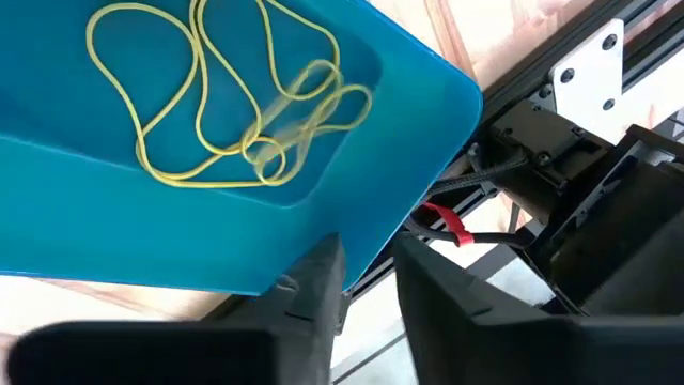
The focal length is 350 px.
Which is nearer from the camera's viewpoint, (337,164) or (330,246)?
(330,246)

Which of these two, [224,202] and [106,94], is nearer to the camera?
[106,94]

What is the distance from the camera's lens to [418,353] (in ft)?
0.272

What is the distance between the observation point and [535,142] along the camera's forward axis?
0.187 meters

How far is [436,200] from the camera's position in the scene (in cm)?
25.4

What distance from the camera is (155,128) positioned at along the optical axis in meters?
0.169

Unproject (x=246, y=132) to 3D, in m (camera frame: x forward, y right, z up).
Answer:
(0.185, -0.050, 0.031)

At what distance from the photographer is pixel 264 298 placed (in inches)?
2.56

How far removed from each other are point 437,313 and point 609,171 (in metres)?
0.142

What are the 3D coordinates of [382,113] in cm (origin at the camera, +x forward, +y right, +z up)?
(19.1, 2.3, 4.2)

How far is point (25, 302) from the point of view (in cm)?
20.4

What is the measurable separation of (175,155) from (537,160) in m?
0.194

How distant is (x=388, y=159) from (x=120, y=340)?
16.3cm

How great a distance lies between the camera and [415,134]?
17.5 centimetres

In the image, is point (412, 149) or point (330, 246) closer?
point (330, 246)

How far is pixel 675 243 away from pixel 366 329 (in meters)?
0.257

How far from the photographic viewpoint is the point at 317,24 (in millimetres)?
164

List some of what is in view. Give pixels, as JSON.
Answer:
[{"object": "blue basket", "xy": [64, 214]}]
